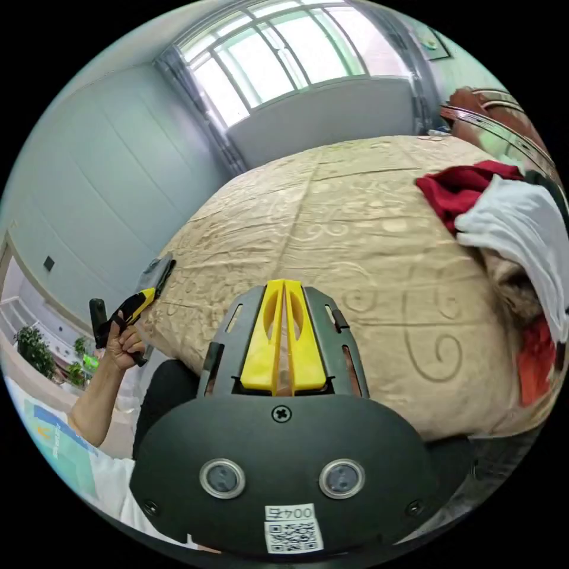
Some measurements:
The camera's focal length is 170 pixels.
In camera coordinates, pixel (214, 307) has a depth of 451 mm.
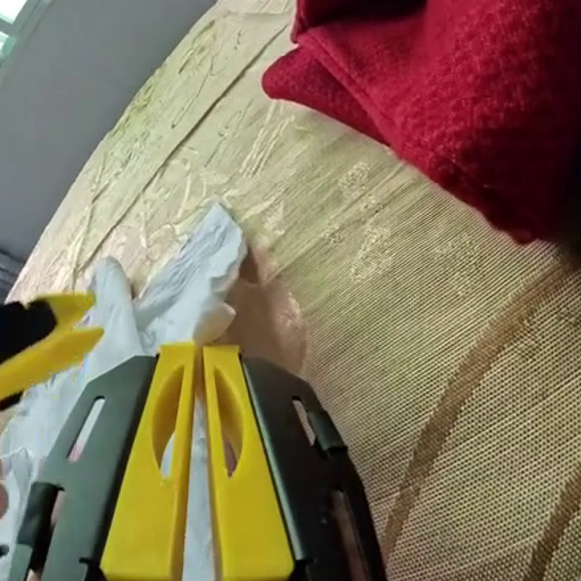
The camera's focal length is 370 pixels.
In camera coordinates, pixel (495, 195) has a depth of 126 mm.
